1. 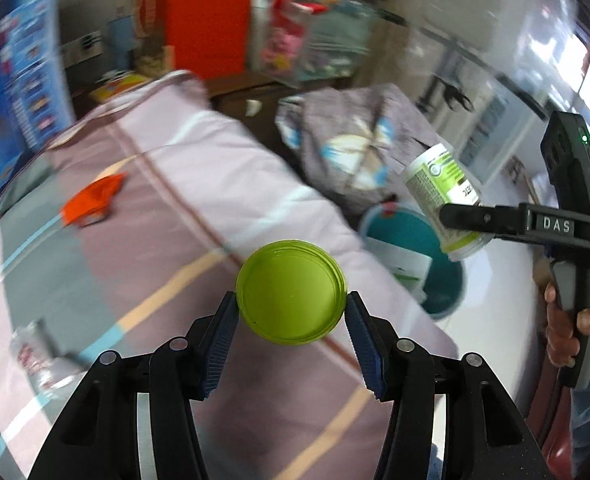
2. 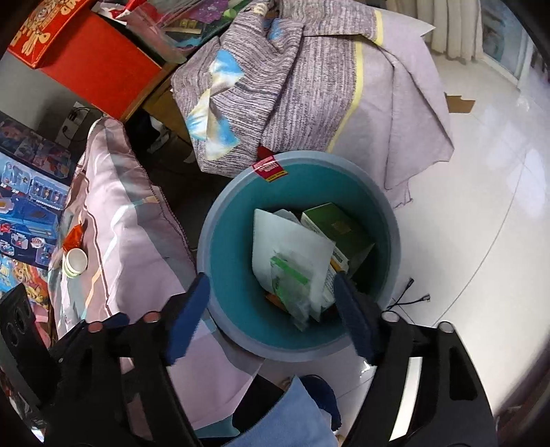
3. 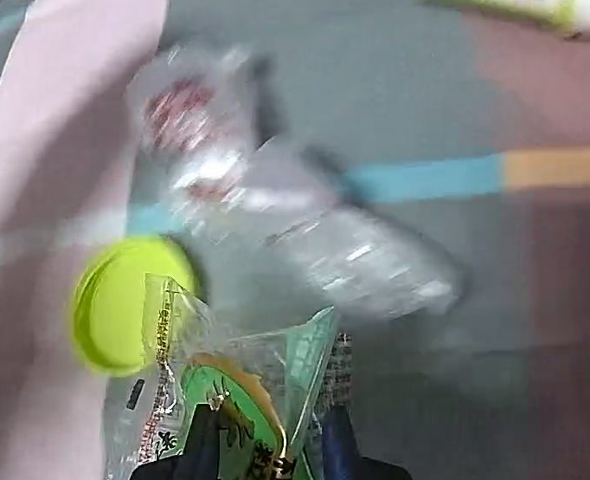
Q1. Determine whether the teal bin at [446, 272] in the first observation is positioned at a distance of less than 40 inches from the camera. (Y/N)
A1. Y.

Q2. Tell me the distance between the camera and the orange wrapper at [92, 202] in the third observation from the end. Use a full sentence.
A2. From the look of it, the orange wrapper at [92, 202] in the third observation from the end is 7.8 inches from the camera.

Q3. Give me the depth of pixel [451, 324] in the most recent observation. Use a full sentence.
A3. From the look of it, pixel [451, 324] in the most recent observation is 6.8 inches from the camera.

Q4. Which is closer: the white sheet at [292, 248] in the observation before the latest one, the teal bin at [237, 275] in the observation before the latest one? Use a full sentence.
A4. Of the two, the white sheet at [292, 248] in the observation before the latest one and the teal bin at [237, 275] in the observation before the latest one, the one nearest the camera is the white sheet.

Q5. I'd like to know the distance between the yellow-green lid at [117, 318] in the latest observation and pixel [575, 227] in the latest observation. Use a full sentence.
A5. A straight line from the yellow-green lid at [117, 318] in the latest observation to pixel [575, 227] in the latest observation would be 7.1 inches long.

